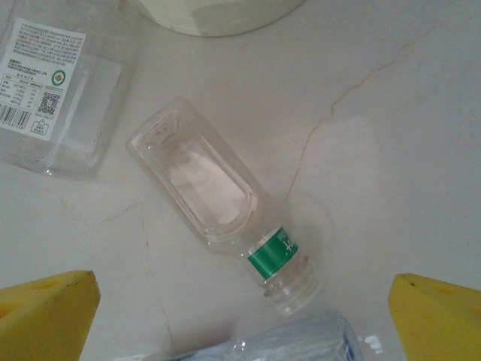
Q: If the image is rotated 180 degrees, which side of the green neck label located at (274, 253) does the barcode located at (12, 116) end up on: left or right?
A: right
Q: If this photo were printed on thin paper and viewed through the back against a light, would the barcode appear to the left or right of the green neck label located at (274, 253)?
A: right
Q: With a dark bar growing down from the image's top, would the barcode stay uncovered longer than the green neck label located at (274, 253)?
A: no
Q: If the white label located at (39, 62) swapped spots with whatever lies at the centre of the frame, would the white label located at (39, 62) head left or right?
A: right
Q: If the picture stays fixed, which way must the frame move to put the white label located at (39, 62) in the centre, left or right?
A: left
